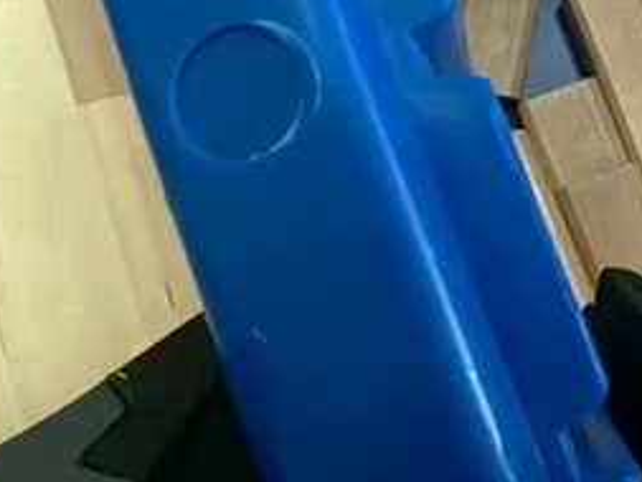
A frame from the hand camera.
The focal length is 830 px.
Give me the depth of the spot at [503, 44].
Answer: 9.8 in, roughly.
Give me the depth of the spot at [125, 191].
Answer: 9.0 in, roughly.
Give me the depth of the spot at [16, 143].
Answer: 8.9 in, roughly.
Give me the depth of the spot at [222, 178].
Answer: 2.3 in, roughly.
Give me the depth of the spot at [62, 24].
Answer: 9.2 in, roughly.
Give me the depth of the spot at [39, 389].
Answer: 8.5 in, roughly.
